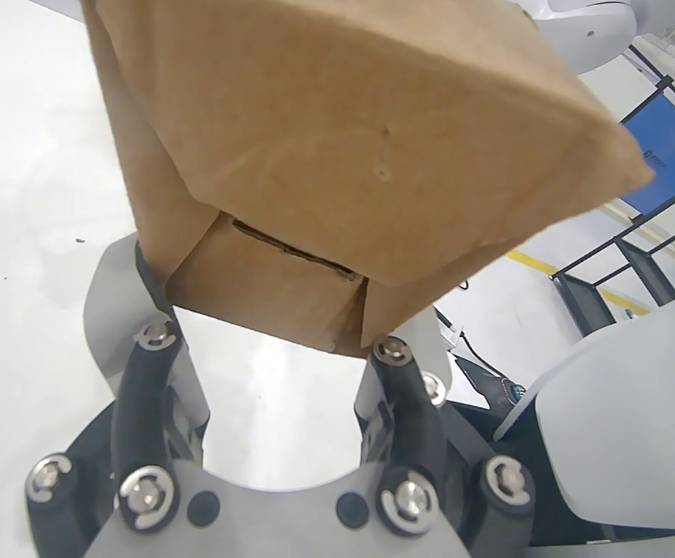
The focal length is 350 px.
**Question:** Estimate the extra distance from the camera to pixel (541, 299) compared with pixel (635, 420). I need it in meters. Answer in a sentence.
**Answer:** Pixel (541, 299) is 1.685 m farther back.

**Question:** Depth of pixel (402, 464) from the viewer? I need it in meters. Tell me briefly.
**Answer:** Roughly 0.070 m.

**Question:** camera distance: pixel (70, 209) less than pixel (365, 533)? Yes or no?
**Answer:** no

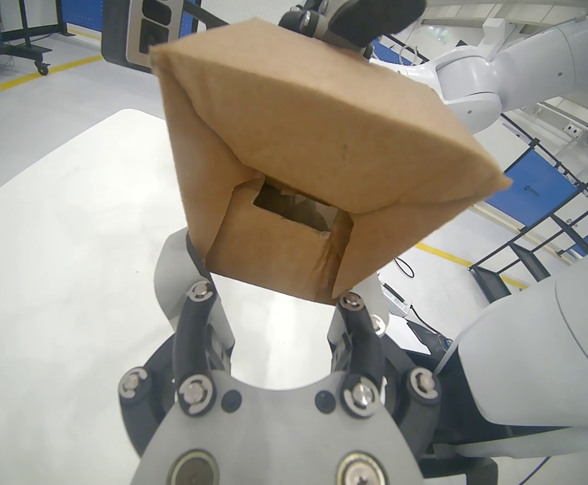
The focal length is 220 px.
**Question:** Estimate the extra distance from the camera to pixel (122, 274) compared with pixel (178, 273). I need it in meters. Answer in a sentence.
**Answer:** Pixel (122, 274) is 0.175 m farther back.

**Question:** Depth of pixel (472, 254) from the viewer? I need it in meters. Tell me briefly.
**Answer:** Roughly 2.117 m.

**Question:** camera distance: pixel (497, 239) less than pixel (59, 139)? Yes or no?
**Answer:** no

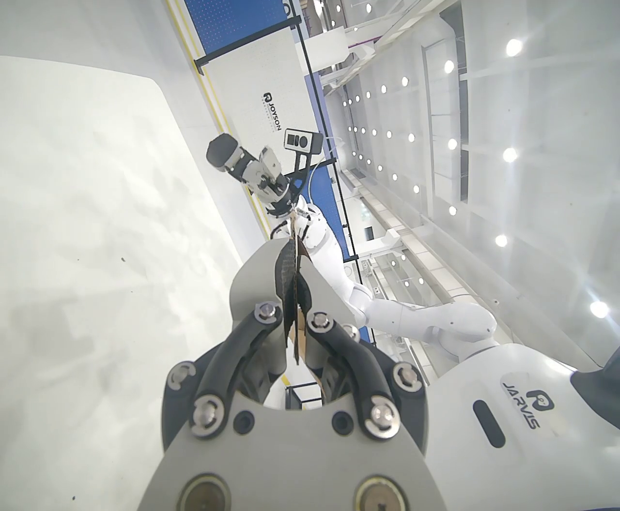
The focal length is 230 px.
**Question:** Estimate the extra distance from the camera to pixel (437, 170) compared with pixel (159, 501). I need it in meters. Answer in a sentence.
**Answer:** Pixel (437, 170) is 4.802 m farther back.

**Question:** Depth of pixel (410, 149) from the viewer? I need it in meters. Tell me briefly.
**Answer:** Roughly 5.467 m.

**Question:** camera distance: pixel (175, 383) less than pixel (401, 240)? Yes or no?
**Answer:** yes

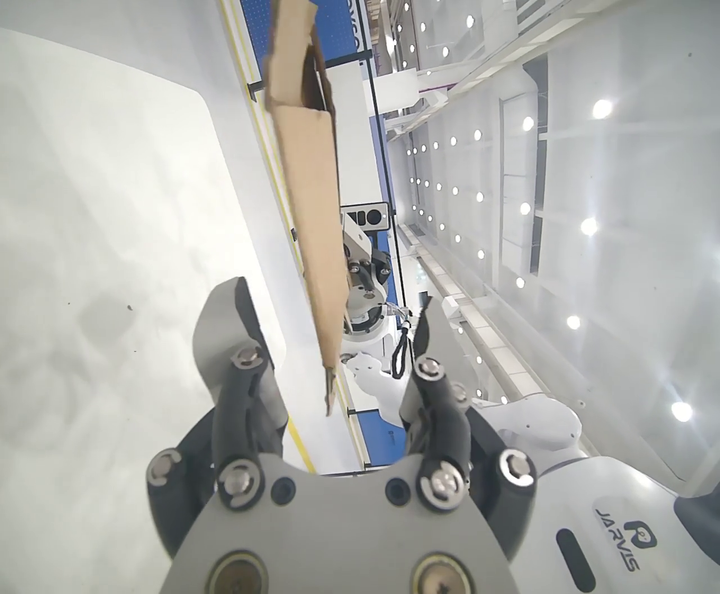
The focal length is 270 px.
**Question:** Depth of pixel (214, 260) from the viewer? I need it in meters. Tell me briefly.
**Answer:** Roughly 0.442 m.

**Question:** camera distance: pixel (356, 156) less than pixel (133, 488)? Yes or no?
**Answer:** no

